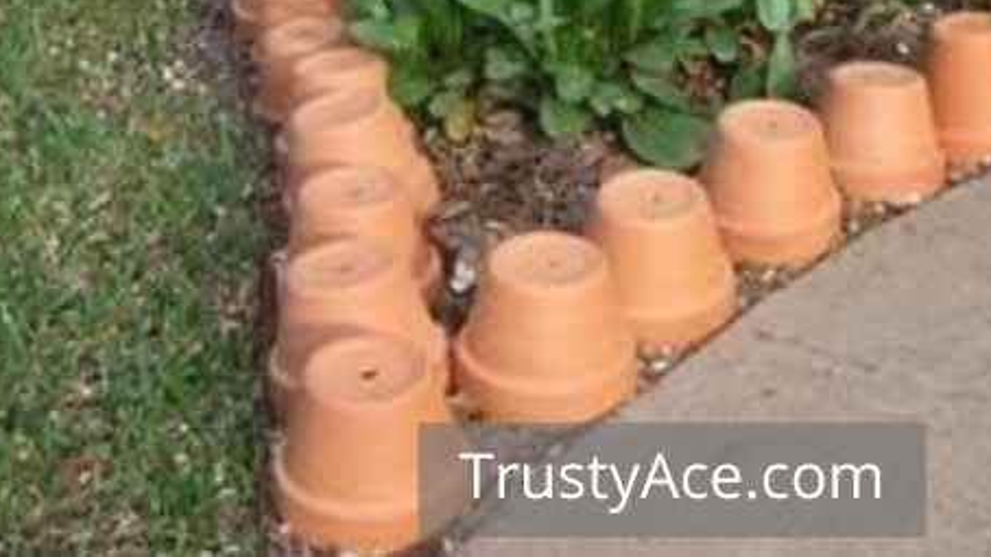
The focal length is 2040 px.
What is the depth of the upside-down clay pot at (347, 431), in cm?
231.8
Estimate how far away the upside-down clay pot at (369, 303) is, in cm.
249.2
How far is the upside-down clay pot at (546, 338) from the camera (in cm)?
252.5
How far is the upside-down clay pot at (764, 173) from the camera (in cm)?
287.7
